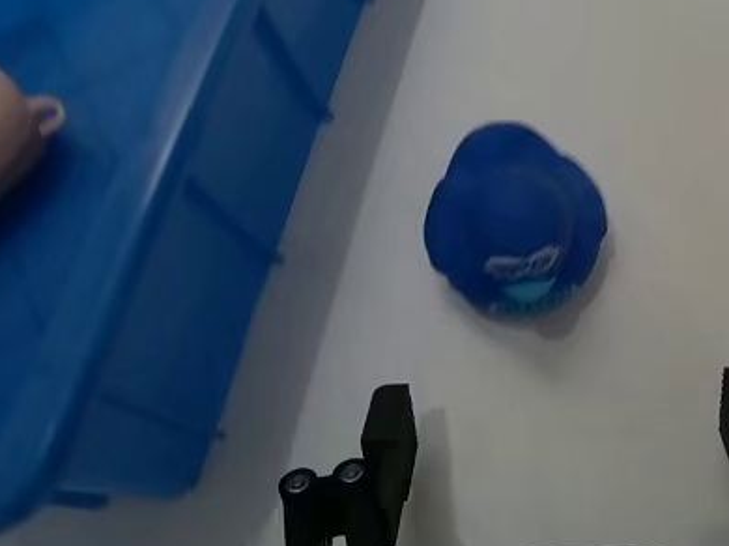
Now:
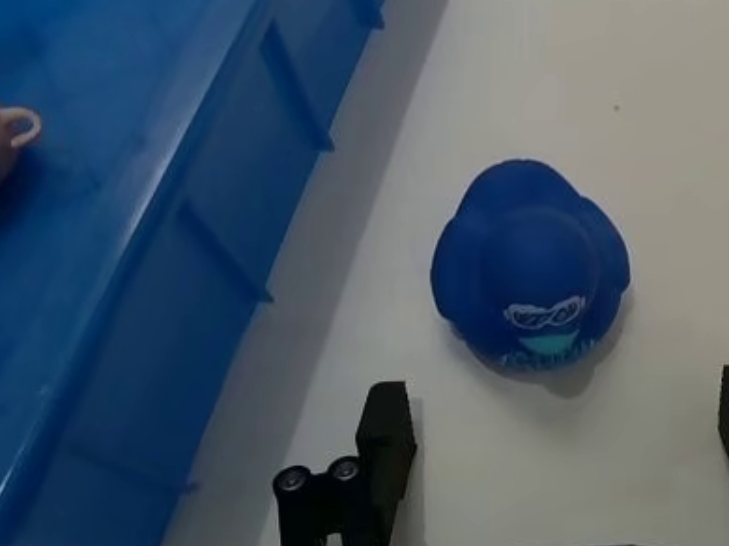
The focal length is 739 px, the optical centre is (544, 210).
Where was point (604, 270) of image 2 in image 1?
[579, 220]
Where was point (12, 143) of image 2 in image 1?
[40, 130]
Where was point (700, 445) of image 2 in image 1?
[679, 380]
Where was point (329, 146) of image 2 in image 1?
[329, 117]
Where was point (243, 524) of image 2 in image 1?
[269, 463]
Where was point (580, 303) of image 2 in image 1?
[555, 252]
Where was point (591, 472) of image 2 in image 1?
[579, 407]
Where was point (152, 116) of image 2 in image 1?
[155, 105]
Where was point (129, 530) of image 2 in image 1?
[168, 469]
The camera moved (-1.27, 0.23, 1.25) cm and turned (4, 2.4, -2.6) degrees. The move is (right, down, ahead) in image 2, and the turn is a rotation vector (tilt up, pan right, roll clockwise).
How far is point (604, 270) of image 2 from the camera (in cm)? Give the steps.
In image 1: (579, 220)
Lens distortion: small
With the camera's turn undone = (579, 220) rotated by (-4, -2.4, 2.6) degrees = (546, 273)
Parallax in x = 546 - 604 = -58 px
Pixels from centre = 546 - 544 = 2 px
Depth = (focal length × move right - pixels from centre × move ahead) / parallax = (739 × (-1.27) - 2 × 1.25) / (-58) = (-938.53 - 2.5) / (-58) = -941.03 / (-58) = 16.2 cm
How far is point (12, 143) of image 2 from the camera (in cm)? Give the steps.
In image 1: (40, 130)
Lens distortion: small
With the camera's turn undone = (40, 130) rotated by (-4, -2.4, 2.6) degrees = (0, 156)
Parallax in y = 156 - 143 = 13 px
Pixels from centre = 156 - 210 = -54 px
Depth = (focal length × move down - pixels from centre × move ahead) / parallax = (739 × 0.23 - (-54) × 1.25) / 13 = (169.97 - (-67.5)) / 13 = 237.47 / 13 = 18.3 cm
